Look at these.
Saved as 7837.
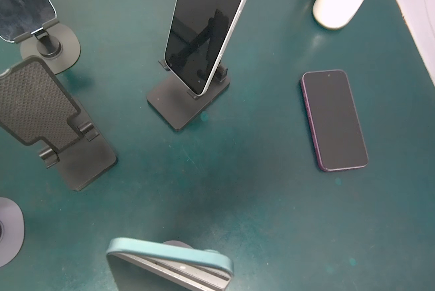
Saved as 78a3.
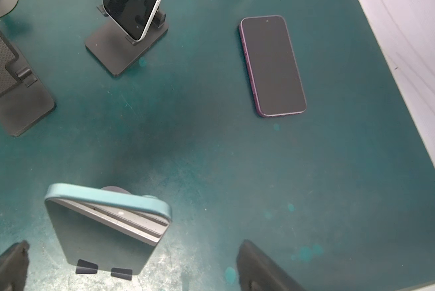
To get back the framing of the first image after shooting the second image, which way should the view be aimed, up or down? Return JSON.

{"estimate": "up"}

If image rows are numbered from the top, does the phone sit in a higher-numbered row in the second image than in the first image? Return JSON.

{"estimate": "no"}

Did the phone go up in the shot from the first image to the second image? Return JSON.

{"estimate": "yes"}

